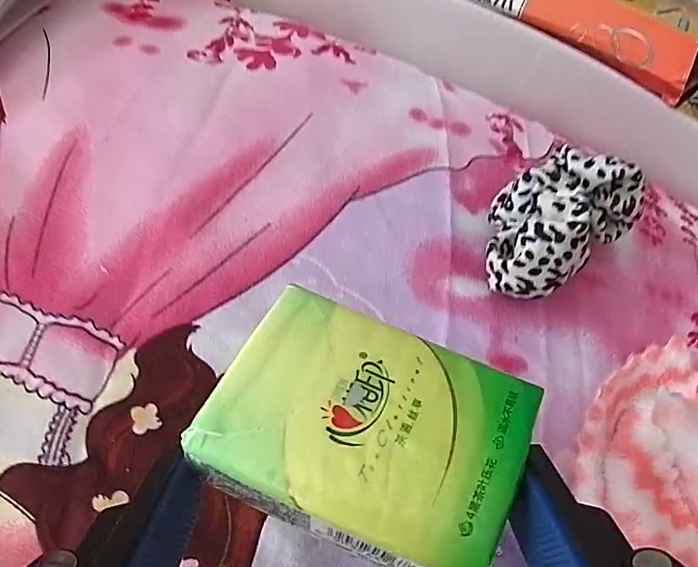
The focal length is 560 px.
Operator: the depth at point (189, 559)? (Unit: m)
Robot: around 0.15m
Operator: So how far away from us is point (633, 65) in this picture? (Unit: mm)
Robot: around 286mm
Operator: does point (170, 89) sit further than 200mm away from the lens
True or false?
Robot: true
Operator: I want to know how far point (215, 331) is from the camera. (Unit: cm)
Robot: around 19cm
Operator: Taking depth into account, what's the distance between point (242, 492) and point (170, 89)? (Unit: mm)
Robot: around 199mm
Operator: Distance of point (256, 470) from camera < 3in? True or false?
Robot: false
